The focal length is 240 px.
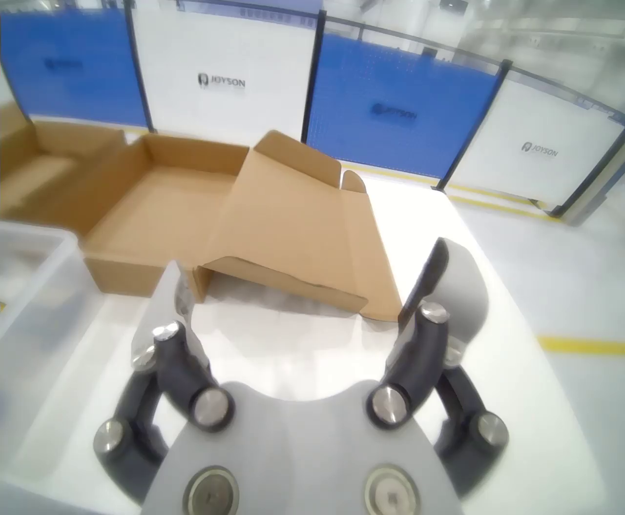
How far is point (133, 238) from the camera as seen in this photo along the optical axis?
1.129 ft

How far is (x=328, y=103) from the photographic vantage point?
2.01 m

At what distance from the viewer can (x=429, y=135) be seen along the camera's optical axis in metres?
2.17

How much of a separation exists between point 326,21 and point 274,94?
654 millimetres

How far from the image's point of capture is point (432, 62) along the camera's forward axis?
177.2 cm

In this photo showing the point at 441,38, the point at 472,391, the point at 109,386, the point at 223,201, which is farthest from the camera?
the point at 441,38

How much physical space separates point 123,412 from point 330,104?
2362 millimetres

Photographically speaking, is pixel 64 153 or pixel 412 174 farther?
pixel 412 174

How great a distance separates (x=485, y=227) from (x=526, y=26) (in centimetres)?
163.2

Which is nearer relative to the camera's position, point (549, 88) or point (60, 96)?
point (549, 88)

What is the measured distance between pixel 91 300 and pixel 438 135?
2674mm

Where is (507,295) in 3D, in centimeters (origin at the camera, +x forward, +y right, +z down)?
(38.0, 33.9, 8.0)

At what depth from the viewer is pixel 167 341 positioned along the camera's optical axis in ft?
0.25

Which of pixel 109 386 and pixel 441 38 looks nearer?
pixel 109 386

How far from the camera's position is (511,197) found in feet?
8.64

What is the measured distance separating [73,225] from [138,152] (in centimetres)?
19.1

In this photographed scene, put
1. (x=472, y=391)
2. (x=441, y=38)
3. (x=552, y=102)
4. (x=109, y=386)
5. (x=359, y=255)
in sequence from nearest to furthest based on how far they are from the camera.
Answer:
(x=472, y=391) < (x=109, y=386) < (x=359, y=255) < (x=441, y=38) < (x=552, y=102)

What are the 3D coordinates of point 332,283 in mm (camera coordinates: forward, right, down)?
(314, 33, 46)

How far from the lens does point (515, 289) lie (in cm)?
164.8

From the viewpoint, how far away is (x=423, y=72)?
1.82 metres

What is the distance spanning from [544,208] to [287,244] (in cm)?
381.0

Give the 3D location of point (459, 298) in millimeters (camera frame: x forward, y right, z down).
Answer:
(82, 54, 18)

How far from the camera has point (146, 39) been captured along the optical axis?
68.74 inches
